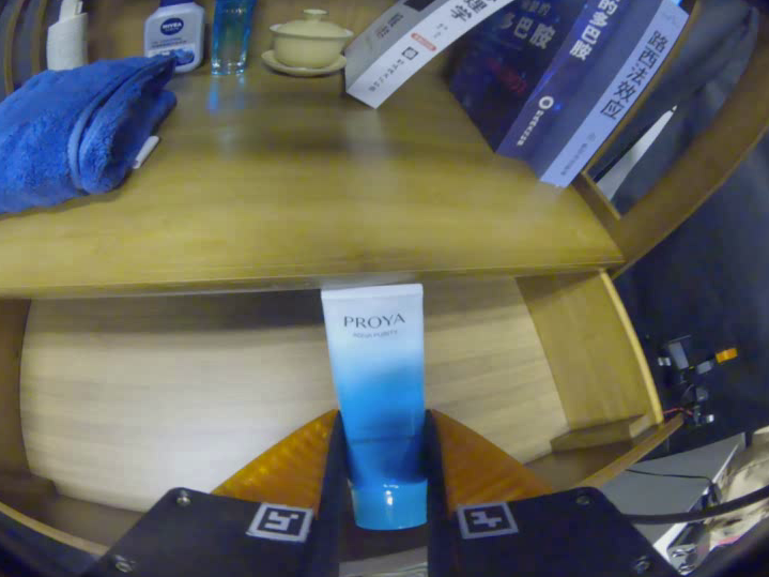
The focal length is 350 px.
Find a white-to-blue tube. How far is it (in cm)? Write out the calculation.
Position in the image: (377, 390)
Edge pixels: (339, 409), (425, 406)
Apparent span = √((425 − 339)² + (409 − 406)²) = 86 px
True span ≈ 3.5 cm
Depth = focal length × true span / apparent span = 350 × 3.5 / 86 = 14.2 cm
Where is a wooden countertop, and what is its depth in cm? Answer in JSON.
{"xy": [295, 208], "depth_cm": 18.1}
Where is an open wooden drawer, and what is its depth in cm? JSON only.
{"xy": [156, 390], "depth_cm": 19.2}
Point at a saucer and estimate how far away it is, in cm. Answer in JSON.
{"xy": [304, 72], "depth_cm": 26.7}
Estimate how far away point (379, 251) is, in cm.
17.8
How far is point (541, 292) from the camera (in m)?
0.296
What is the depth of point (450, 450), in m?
0.108
